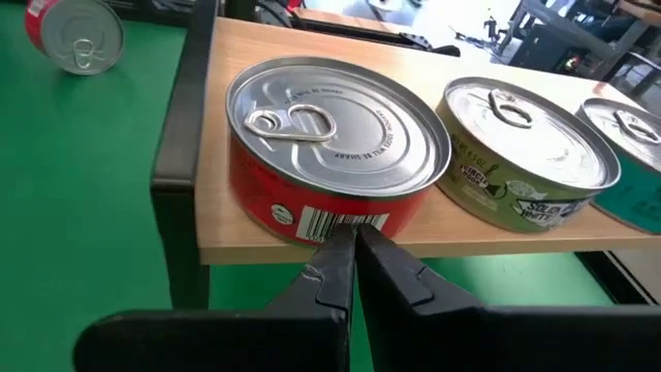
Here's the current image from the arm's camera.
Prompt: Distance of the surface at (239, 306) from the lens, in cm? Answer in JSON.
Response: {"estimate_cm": 25}

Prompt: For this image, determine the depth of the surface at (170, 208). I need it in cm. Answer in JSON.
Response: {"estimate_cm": 9}

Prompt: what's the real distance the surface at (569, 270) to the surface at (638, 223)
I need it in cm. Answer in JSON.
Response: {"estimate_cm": 22}

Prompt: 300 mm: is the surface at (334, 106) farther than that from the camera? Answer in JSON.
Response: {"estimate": false}

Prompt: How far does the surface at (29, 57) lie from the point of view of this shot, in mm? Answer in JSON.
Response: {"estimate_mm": 392}

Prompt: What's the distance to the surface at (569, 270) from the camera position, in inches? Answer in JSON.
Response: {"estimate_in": 14}

